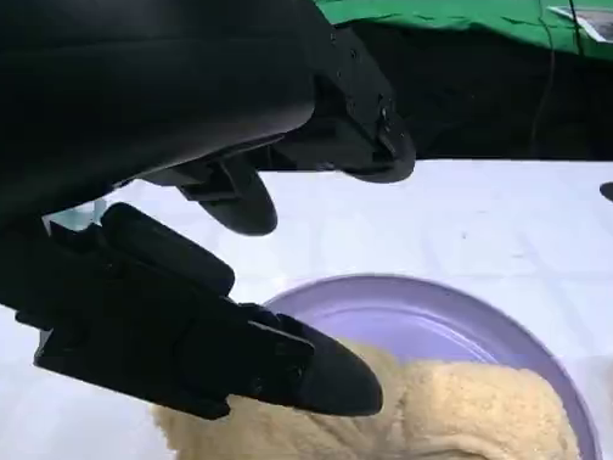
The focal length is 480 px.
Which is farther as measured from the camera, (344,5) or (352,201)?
(344,5)

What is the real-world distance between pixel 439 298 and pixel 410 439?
131mm

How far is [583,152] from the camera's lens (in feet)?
2.515

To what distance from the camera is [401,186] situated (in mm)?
480

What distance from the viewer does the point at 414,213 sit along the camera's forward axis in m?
0.438

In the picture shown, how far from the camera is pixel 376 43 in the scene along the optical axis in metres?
0.706

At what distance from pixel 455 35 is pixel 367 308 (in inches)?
21.16

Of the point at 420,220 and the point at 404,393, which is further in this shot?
the point at 420,220

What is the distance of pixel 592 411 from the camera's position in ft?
0.853

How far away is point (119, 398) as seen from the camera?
0.270m

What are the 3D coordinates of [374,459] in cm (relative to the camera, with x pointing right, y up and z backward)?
(2.8, -9.4, -19.2)

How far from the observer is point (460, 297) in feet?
0.986

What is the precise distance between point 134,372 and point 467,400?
5.90 inches

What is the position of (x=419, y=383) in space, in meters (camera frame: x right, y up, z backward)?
(0.047, -0.065, -0.199)

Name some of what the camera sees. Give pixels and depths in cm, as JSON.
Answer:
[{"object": "plate", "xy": [439, 307], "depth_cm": 30.4}, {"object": "towel", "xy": [462, 433], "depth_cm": 18.5}]

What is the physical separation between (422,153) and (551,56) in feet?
0.766

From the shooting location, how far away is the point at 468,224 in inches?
16.67

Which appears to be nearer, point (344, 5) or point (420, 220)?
point (420, 220)
